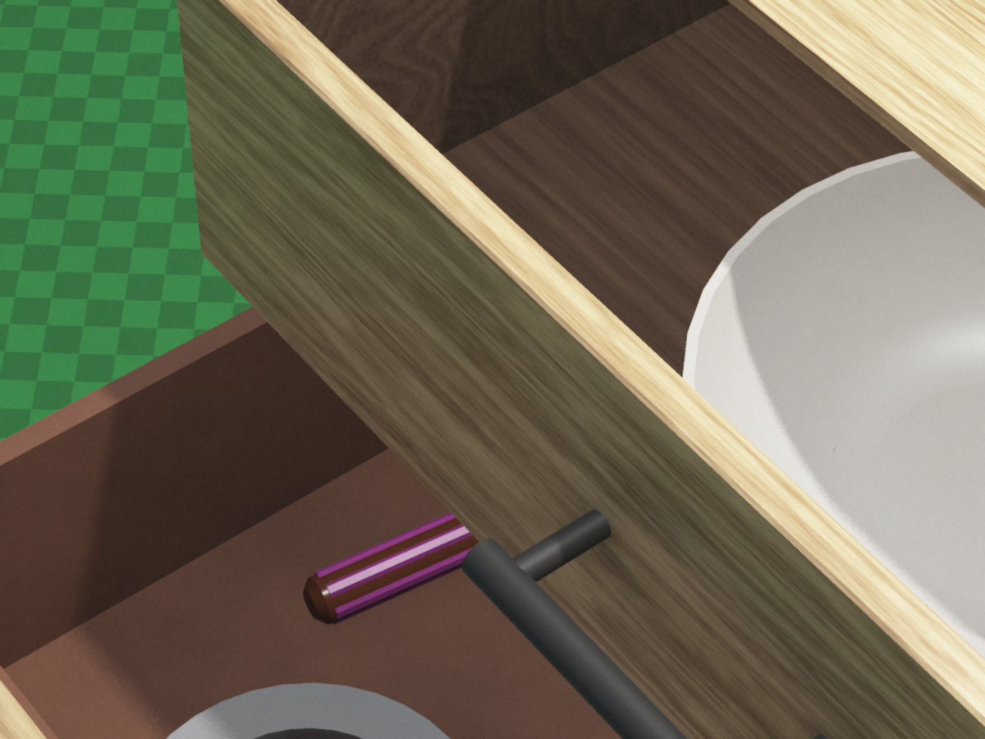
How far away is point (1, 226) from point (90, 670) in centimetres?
35.9

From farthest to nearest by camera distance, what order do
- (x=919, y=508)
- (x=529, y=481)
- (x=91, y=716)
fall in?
(x=91, y=716) > (x=919, y=508) > (x=529, y=481)

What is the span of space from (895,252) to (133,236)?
1.554 ft

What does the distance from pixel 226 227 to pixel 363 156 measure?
0.109 meters

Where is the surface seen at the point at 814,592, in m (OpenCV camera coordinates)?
(0.071, 0.049, 0.610)

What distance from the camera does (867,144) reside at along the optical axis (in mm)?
853

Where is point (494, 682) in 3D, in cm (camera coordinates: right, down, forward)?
(0.1, 9.8, 86.9)

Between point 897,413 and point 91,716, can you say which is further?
point 91,716

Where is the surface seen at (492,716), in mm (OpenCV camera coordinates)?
(0, 107, 860)

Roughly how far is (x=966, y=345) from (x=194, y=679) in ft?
0.860

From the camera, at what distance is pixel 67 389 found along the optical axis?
1.122m

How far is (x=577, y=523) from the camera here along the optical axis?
67.8cm

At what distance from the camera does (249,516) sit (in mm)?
904

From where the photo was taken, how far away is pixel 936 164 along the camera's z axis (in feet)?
2.233

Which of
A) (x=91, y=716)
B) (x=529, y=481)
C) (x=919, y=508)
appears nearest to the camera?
(x=529, y=481)

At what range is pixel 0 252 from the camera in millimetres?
1172

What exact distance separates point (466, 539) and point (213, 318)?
0.292 m

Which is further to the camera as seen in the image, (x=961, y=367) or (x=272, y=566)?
(x=272, y=566)

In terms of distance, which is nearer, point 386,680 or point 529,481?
point 529,481

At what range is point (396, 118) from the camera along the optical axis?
2.278 ft

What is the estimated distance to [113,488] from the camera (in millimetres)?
848

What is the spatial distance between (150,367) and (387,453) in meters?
0.122

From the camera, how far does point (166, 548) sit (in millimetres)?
886
